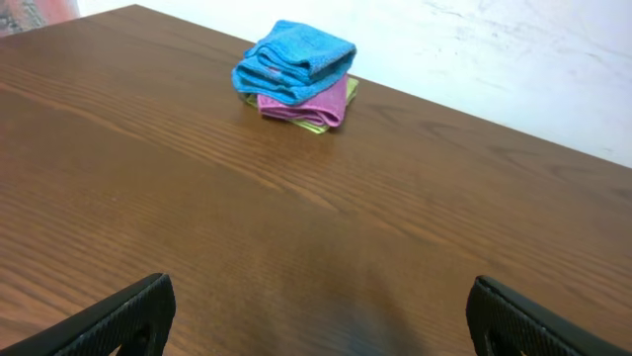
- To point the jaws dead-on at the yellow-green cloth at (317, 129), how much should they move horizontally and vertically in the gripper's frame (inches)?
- Left by 0.1 inches, down by 2.3 inches.
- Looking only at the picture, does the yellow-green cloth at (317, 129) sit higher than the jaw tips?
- Yep.
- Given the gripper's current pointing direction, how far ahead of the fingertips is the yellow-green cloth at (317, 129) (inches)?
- Approximately 13.6 inches.
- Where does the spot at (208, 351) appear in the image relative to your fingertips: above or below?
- Below.
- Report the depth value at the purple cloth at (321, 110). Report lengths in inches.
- Approximately 15.8 inches.
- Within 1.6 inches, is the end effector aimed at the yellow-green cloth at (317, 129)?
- Nope.
